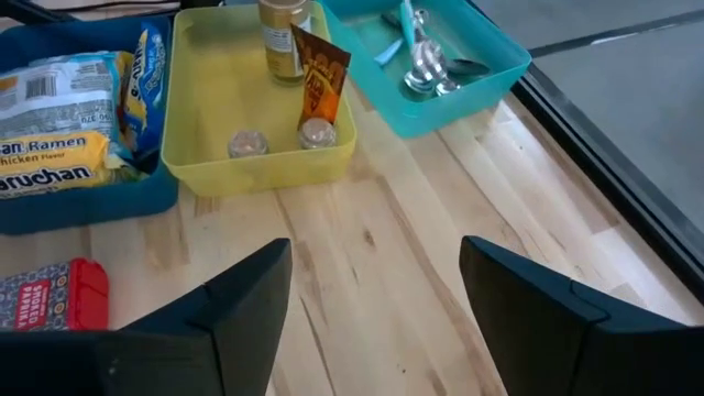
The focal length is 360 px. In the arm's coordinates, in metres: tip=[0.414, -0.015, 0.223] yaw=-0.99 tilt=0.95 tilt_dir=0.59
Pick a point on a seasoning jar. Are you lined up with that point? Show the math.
Seasoning jar: at (282, 17)
Going straight down, the gripper lands at: (365, 369)
Error right in the picture ≈ -0.088 m
Error up in the picture ≈ 0.335 m
Picture right, in the arm's axes = (cos(yaw), sin(yaw)) = (cos(-0.99), sin(-0.99)) = (0.549, -0.836)
Picture up, in the arm's axes = (-sin(yaw), cos(yaw)) = (0.836, 0.549)
Move = error right × picture right + error up × picture up = -0.088 × (0.549, -0.836) + 0.335 × (0.836, 0.549) = (0.232, 0.257) m
Target = tip + move = (0.414, -0.015) + (0.232, 0.257) = (0.646, 0.242) m
Distance to move = √(0.232² + 0.257²) = 0.346 m
Lined up (within 0.02 m)? 0.346 ≥ 0.02, so no
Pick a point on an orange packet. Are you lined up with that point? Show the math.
Orange packet: at (323, 58)
Going straight down, the gripper lands at: (365, 369)
Error right in the picture ≈ -0.038 m
Error up in the picture ≈ 0.261 m
Picture right, in the arm's axes = (cos(yaw), sin(yaw)) = (cos(-0.99), sin(-0.99)) = (0.549, -0.836)
Picture up, in the arm's axes = (-sin(yaw), cos(yaw)) = (0.836, 0.549)
Move = error right × picture right + error up × picture up = -0.038 × (0.549, -0.836) + 0.261 × (0.836, 0.549) = (0.197, 0.175) m
Target = tip + move = (0.414, -0.015) + (0.197, 0.175) = (0.611, 0.160) m
Distance to move = √(0.197² + 0.175²) = 0.264 m
Lined up (within 0.02 m)? 0.264 ≥ 0.02, so no
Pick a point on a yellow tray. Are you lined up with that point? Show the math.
Yellow tray: at (228, 99)
Going straight down, the gripper lands at: (365, 369)
Error right in the picture ≈ -0.171 m
Error up in the picture ≈ 0.313 m
Picture right, in the arm's axes = (cos(yaw), sin(yaw)) = (cos(-0.99), sin(-0.99)) = (0.549, -0.836)
Picture up, in the arm's axes = (-sin(yaw), cos(yaw)) = (0.836, 0.549)
Move = error right × picture right + error up × picture up = -0.171 × (0.549, -0.836) + 0.313 × (0.836, 0.549) = (0.168, 0.315) m
Target = tip + move = (0.414, -0.015) + (0.168, 0.315) = (0.582, 0.300) m
Distance to move = √(0.168² + 0.315²) = 0.357 m
Lined up (within 0.02 m)? 0.357 ≥ 0.02, so no
